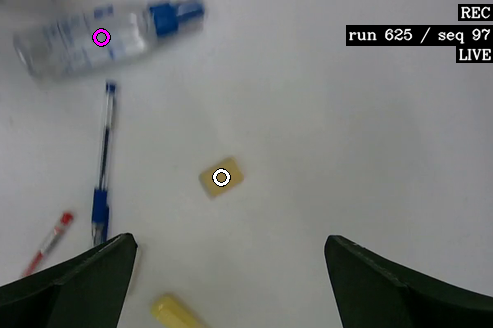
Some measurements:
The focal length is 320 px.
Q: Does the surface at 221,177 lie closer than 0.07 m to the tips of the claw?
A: No
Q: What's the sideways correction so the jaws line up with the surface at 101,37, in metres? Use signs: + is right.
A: -0.086
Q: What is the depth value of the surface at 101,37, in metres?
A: 0.214
